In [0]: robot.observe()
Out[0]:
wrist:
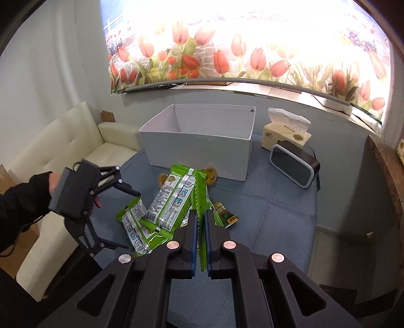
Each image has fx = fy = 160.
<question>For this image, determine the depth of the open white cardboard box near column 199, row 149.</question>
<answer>35.4 cm.</answer>
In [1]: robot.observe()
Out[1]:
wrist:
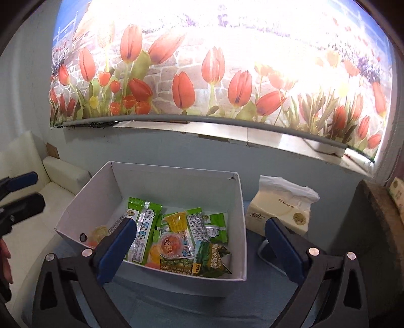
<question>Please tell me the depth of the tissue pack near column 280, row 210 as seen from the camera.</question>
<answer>27.1 cm.</answer>
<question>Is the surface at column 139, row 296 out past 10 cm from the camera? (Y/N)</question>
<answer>Y.</answer>
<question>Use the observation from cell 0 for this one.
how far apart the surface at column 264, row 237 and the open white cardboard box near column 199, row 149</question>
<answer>23.7 cm.</answer>
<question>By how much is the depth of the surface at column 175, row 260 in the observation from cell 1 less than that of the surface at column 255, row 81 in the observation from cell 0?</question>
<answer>25.8 cm.</answer>
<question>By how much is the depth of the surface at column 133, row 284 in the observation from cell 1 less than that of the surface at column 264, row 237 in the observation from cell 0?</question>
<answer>5.3 cm.</answer>
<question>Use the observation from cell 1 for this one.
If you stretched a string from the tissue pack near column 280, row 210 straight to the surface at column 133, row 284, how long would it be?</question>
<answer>31.4 cm.</answer>
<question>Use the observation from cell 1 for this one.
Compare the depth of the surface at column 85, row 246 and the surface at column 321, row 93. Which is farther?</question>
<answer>The surface at column 321, row 93.</answer>
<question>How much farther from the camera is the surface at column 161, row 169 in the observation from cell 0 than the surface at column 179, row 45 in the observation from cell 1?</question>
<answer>15.6 cm.</answer>
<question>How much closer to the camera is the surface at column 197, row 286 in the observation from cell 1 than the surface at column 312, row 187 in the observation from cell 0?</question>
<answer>16.5 cm.</answer>
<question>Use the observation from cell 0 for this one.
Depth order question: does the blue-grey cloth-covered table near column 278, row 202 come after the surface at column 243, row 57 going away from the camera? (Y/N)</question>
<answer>N.</answer>
